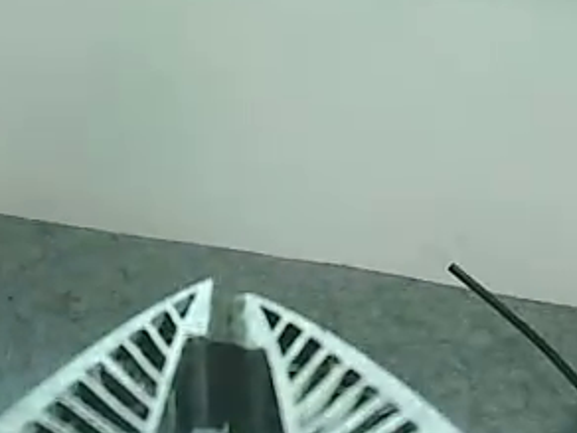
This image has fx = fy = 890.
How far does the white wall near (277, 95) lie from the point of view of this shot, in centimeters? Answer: About 45.6 centimeters.
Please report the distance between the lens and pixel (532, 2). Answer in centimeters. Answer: About 38.7 centimeters.
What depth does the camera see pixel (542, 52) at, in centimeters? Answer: About 40.6 centimeters.
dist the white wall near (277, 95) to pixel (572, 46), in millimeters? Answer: About 147 millimeters.
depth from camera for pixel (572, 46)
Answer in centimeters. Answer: About 40.1 centimeters.
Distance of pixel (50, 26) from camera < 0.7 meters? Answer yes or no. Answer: Yes.
